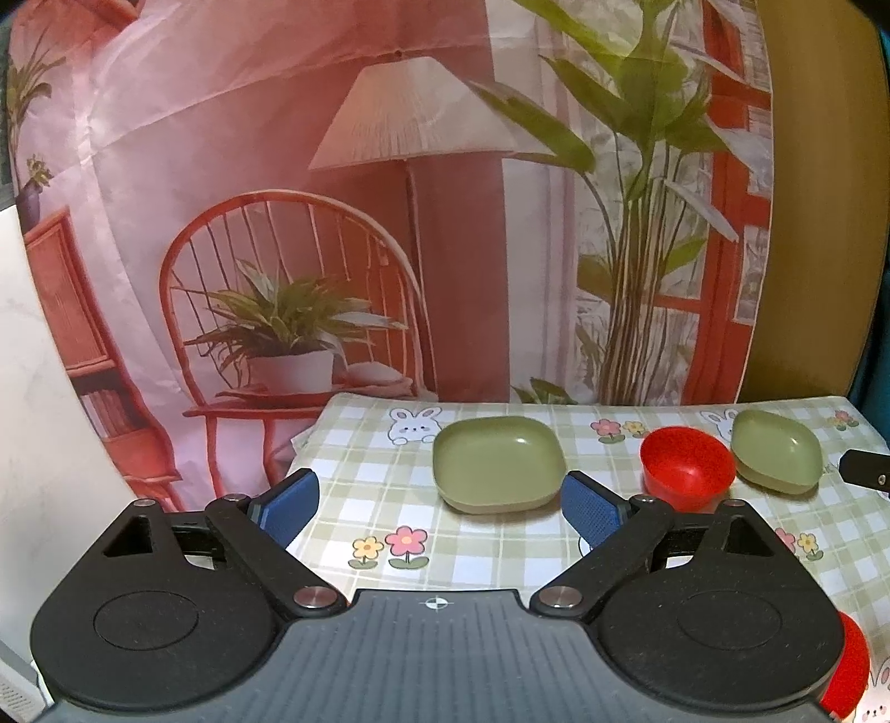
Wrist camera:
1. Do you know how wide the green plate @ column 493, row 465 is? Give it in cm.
Something like 14.7 cm.
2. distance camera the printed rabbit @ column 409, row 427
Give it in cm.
Estimated at 55.9 cm.
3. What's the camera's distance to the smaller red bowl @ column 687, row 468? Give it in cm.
Depth: 42.0 cm.
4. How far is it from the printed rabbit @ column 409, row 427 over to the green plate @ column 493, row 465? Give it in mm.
Straight line: 136 mm.
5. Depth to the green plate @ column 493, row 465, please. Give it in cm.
47.6 cm, roughly.
